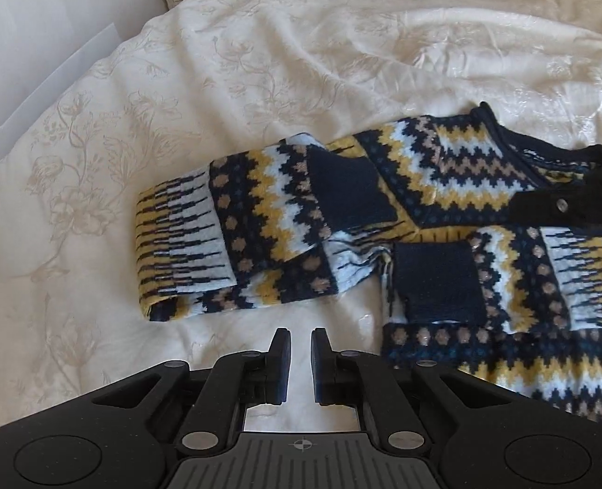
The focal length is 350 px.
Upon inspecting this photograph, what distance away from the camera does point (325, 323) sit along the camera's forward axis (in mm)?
230

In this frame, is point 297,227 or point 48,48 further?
point 48,48

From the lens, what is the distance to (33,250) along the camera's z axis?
24.9 centimetres

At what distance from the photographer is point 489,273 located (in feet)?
0.782

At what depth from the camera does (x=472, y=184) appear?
278mm

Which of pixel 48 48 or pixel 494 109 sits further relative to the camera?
pixel 48 48

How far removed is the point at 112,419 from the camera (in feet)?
0.200

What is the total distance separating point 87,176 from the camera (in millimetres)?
290

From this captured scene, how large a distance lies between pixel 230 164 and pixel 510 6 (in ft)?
2.647

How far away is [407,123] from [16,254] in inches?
15.19

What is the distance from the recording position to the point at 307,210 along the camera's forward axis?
251 mm

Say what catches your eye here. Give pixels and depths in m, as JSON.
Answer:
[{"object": "cream bedspread", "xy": [259, 62], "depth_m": 0.397}, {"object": "knitted sweater", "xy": [446, 170], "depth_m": 0.286}]

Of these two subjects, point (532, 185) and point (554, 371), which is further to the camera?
point (532, 185)

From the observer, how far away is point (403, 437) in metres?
0.060

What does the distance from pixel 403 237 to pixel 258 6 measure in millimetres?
486

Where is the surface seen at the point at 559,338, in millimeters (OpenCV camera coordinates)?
(201, 71, 211)

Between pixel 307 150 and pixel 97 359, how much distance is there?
0.220 meters

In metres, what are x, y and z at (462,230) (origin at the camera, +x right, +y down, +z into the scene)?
(0.129, -0.012, 0.262)
